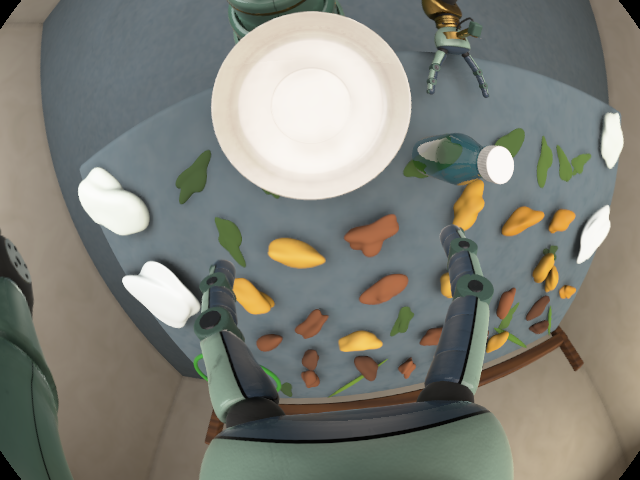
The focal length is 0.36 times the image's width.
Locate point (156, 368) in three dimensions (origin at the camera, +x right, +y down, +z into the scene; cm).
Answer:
(-190.9, 150.0, 192.4)

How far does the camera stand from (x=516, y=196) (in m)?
0.351

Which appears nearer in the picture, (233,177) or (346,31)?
(346,31)

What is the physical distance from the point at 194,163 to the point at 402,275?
0.432m

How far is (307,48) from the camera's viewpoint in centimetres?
24.1

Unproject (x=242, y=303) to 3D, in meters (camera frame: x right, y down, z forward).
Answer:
(-0.157, 0.128, 0.437)

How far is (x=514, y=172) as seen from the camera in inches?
12.87

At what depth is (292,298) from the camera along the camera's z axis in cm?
47.7

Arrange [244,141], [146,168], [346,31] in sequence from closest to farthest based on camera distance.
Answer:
[346,31]
[244,141]
[146,168]

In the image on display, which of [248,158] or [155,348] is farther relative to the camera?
[155,348]

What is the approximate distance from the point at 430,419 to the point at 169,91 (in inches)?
55.41

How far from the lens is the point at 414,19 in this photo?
0.678m

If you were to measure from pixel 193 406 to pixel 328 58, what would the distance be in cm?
315.3

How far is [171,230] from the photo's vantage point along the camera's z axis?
400mm

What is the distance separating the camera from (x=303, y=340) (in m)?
0.552

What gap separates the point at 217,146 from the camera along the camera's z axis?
12.78 inches

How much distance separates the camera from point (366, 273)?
1.451ft

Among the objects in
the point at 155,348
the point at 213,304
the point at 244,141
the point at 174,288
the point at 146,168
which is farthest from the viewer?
the point at 155,348

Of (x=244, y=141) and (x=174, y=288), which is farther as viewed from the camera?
(x=174, y=288)

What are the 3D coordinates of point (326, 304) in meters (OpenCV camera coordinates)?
(0.014, 0.139, 0.485)

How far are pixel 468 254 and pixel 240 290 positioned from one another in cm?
43.9

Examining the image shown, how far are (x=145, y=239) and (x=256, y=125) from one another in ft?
1.172

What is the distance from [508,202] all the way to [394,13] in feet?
3.421
